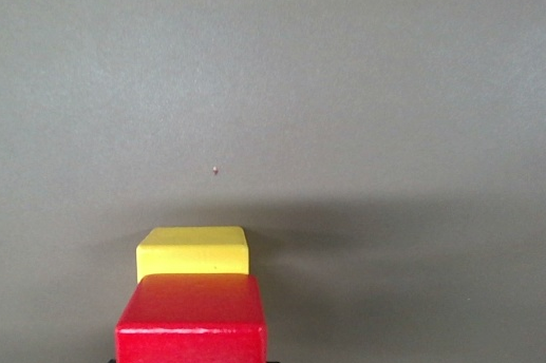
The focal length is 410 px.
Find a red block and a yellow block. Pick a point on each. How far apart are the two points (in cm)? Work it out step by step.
Red block: pixel (191, 356), depth ≈ 13.4 cm
Yellow block: pixel (193, 253), depth ≈ 17.7 cm
Offset in the image plane ≈ 3.1 cm
Depth offset = 17.7 − 13.4 = 4.3 cm
Distance = √(offset in the image plane² + depth offset²) = √(3.1² + 4.3²) = 5.3 cm
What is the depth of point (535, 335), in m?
0.235
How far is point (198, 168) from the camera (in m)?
0.218
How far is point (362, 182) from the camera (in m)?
0.219
